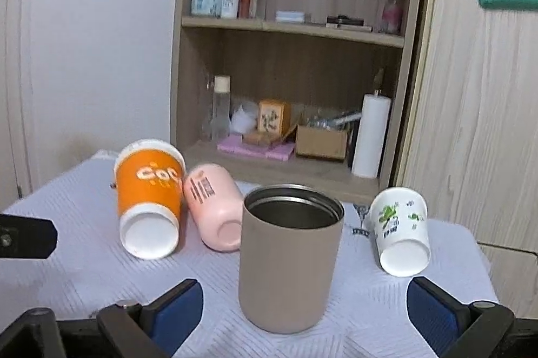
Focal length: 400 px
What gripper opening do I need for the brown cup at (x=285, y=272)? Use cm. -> 6.9 centimetres
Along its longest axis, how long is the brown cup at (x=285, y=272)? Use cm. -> 11.7 centimetres
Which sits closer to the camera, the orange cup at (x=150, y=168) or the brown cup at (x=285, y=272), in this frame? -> the brown cup
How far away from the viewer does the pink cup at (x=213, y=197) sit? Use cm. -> 38.9 centimetres
